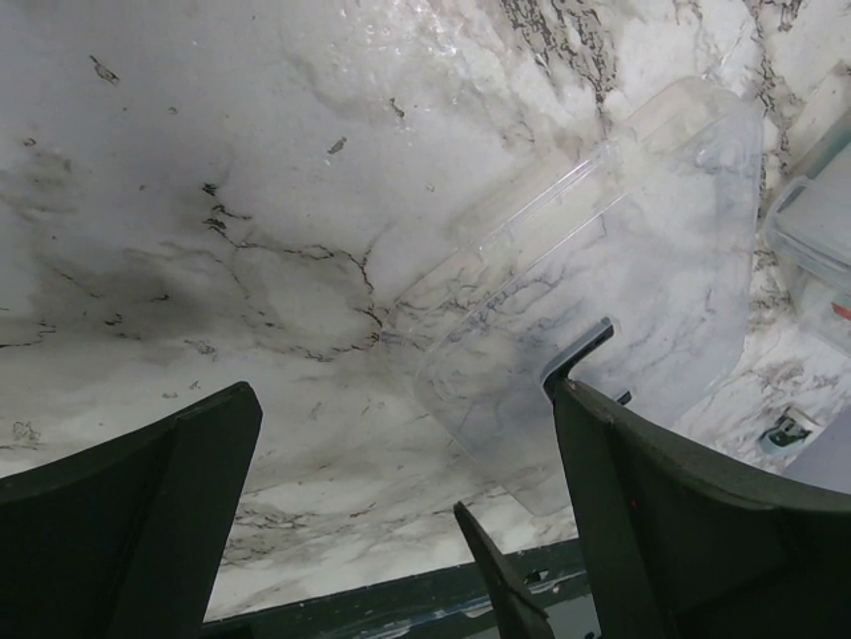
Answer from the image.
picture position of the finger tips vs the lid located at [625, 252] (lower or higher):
lower
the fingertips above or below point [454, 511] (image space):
above
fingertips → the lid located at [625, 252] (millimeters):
141
